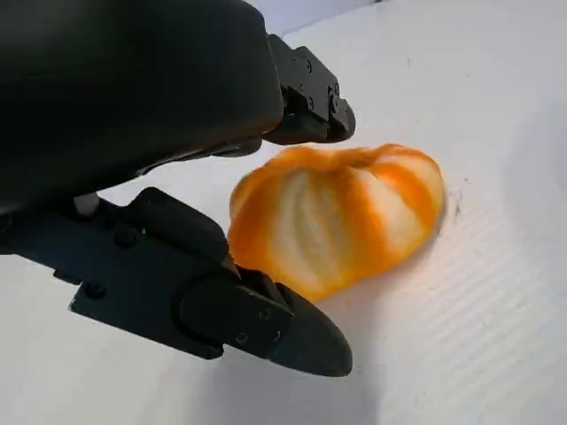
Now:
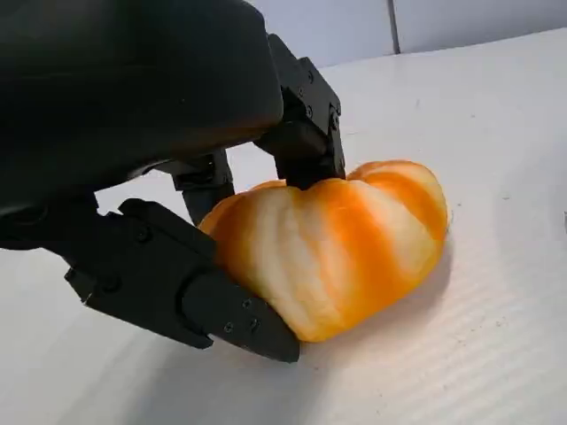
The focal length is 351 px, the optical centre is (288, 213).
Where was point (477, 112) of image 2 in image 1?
[470, 68]
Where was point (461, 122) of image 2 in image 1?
[455, 82]
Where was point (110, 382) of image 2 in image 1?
[167, 392]
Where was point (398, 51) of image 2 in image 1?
[378, 0]
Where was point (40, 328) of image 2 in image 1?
[87, 347]
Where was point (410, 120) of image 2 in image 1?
[403, 84]
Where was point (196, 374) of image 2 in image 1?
[244, 377]
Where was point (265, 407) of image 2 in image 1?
[313, 401]
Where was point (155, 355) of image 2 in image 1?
[202, 362]
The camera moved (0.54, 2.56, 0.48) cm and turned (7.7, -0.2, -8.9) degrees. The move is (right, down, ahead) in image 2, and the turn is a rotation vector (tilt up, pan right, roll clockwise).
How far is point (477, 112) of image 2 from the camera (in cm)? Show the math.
In image 1: (470, 68)
Lens distortion: small
With the camera's turn undone = (470, 68) rotated by (-7.7, 0.2, 8.9) degrees = (480, 149)
Disparity in y = 149 − 112 = 37 px
Pixels from centre = 149 − 213 = -64 px
Depth = (focal length × move down − pixels from centre × move ahead) ÷ disparity = (351 × 2.56 − (-64) × 0.48) ÷ 37 = (898.56 − (-30.72)) ÷ 37 = 929.28 ÷ 37 = 25.1 cm
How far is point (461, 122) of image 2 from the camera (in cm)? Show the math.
In image 1: (455, 82)
Lens distortion: small
With the camera's turn undone = (455, 82) rotated by (-7.7, 0.2, 8.9) degrees = (465, 159)
Disparity in y = 159 − 122 = 37 px
Pixels from centre = 159 − 213 = -54 px
Depth = (focal length × move down − pixels from centre × move ahead) ÷ disparity = (351 × 2.56 − (-54) × 0.48) ÷ 37 = (898.56 − (-25.92)) ÷ 37 = 924.48 ÷ 37 = 25.0 cm
